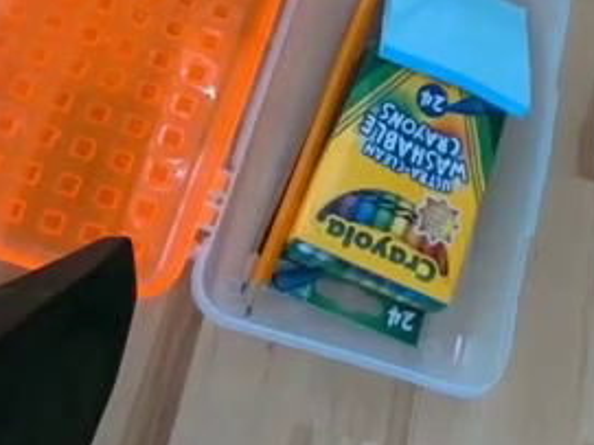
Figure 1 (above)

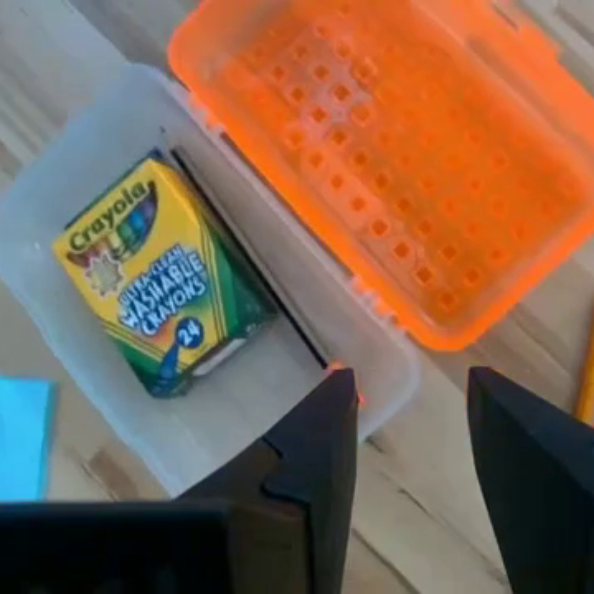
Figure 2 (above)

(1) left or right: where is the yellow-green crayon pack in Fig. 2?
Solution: left
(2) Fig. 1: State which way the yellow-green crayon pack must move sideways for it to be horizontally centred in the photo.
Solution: left
